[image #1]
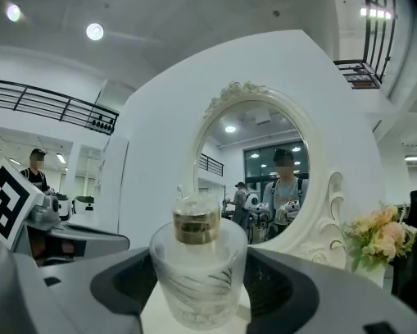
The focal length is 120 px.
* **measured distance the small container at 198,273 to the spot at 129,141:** 1.84 m.
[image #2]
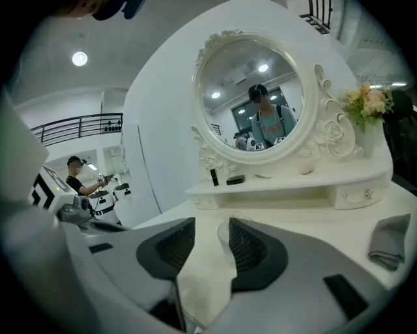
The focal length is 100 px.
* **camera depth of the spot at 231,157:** 0.40 m.
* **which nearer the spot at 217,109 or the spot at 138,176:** The spot at 217,109.
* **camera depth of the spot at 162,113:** 0.73 m.
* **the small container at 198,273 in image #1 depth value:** 0.05 m.
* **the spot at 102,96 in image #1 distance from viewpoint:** 3.03 m.
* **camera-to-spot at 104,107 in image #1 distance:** 3.15 m.
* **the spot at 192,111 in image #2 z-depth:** 0.51 m.
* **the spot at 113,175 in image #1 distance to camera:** 1.25 m.
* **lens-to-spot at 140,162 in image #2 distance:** 1.25 m.
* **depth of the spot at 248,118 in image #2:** 0.37 m.
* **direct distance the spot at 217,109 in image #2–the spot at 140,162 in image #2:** 1.33 m.
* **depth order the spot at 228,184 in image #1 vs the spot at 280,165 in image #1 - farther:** The spot at 228,184 in image #1.
